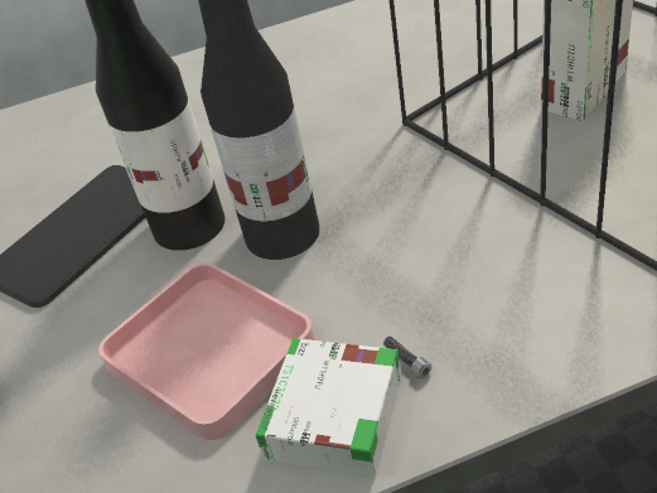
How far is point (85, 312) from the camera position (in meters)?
0.644

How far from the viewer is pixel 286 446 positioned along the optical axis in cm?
50.5

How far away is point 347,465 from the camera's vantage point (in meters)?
0.502

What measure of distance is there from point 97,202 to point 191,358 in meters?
0.205

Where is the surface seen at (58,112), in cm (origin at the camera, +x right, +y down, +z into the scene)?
(-26.8, -13.3, 85.9)

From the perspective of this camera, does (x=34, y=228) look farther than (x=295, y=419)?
Yes

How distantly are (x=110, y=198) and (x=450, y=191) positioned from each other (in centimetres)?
28.6

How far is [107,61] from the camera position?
576mm

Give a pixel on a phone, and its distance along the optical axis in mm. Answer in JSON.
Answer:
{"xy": [67, 240], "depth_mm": 696}

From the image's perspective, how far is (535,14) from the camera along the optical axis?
0.861 metres

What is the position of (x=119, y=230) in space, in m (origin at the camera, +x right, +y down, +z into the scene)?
(-0.169, -0.013, 0.696)

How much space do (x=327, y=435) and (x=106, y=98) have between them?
0.905 feet

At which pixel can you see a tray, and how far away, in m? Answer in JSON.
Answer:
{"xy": [204, 348], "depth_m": 0.595}

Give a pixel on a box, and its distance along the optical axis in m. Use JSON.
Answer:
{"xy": [331, 406], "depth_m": 0.512}

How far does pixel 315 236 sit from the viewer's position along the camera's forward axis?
2.170 ft

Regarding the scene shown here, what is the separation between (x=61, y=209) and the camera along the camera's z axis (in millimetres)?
727

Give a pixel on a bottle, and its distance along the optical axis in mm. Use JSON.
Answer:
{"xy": [148, 111], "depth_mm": 591}

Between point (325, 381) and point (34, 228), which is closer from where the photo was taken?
point (325, 381)

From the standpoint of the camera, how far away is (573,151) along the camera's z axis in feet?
2.278

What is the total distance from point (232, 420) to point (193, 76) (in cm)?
44.2
